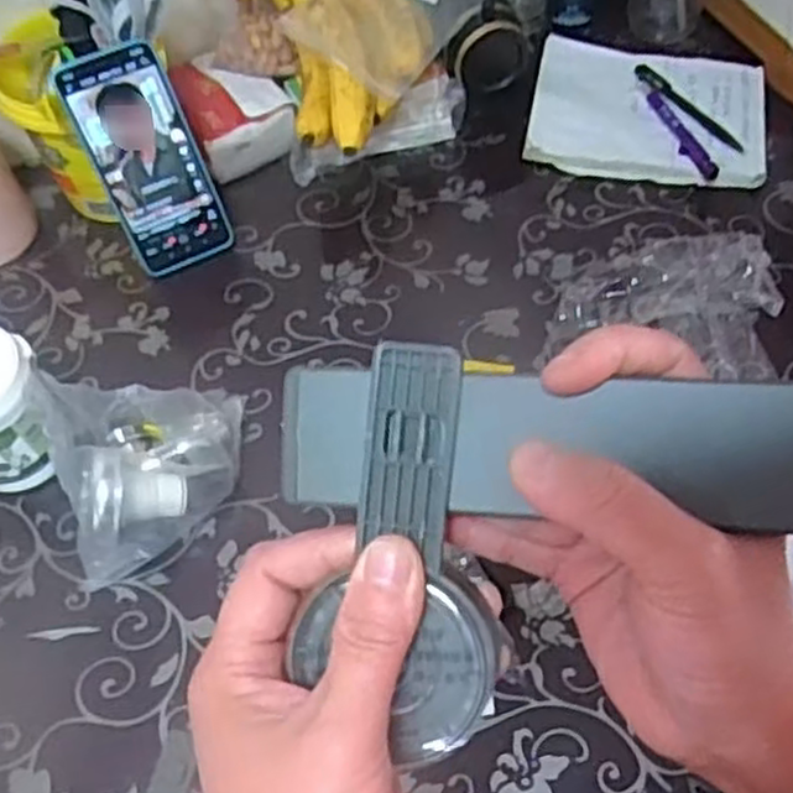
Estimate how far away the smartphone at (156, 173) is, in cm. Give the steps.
Edges: (97, 52), (194, 265)
Physical span across the line of sight ~ 18.8 cm
Span in the image = sqrt((194 - 97)**2 + (265 - 52)**2) = 234 px
Focal length ~ 910 px
Distance = focal length * physical span / span in the image = 910 * 18.8 / 234 = 73.1 cm
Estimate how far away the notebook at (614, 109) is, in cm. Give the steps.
Edges: (532, 99), (766, 137)
Physical span across the line of sight ~ 21.6 cm
Span in the image = sqrt((766 - 532)**2 + (137 - 99)**2) = 237 px
Distance = focal length * physical span / span in the image = 910 * 21.6 / 237 = 82.9 cm
